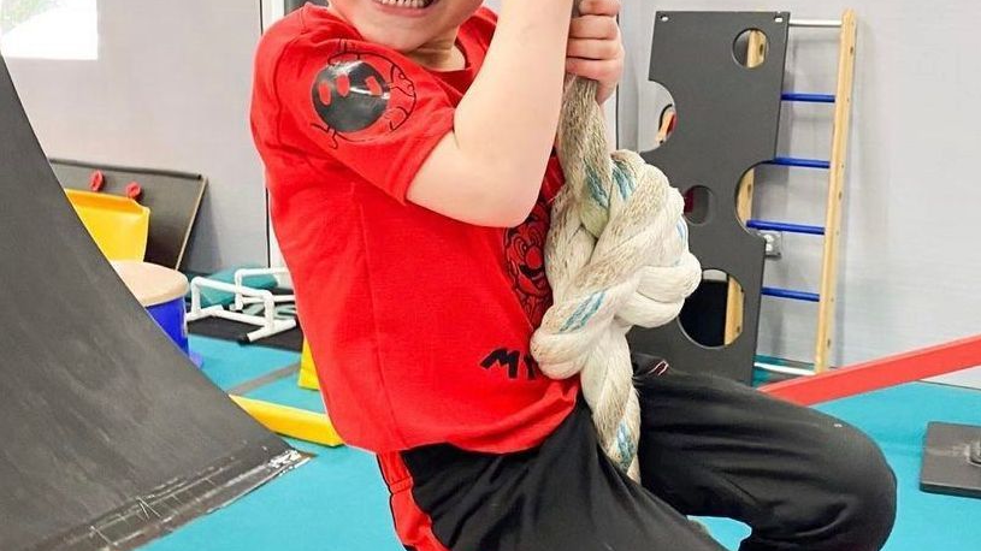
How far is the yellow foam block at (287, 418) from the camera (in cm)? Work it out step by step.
Opposite edges: (230, 396), (343, 445)
True span ≈ 38.0 cm
Span in pixels = sqrt((343 - 230)^2 + (445 - 396)^2) = 123 px
Focal length ≈ 1140 px
Distance from the camera = focal length * true span / span in pixels = 1140 * 38.0 / 123 = 352.2 cm
